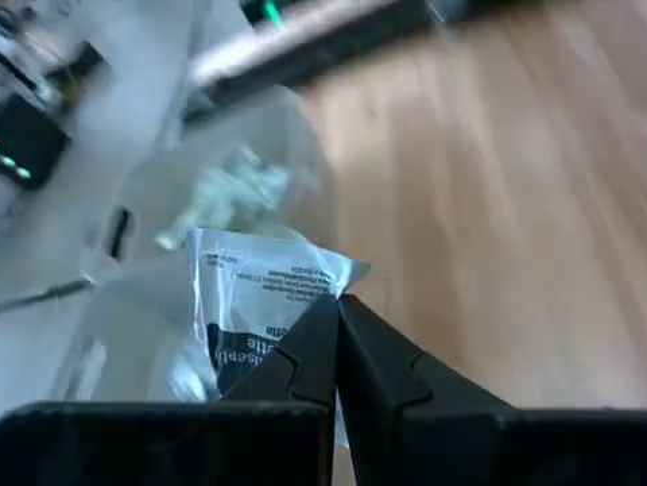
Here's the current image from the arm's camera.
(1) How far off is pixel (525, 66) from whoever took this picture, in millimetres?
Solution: Around 366 millimetres.
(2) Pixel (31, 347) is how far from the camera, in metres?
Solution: Somewhere near 1.913 metres.
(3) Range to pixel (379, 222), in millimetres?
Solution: Looks like 342 millimetres.
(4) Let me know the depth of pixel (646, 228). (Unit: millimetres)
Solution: Depth: 255 millimetres.
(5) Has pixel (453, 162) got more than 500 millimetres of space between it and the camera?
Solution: no
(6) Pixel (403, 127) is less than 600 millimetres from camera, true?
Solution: yes
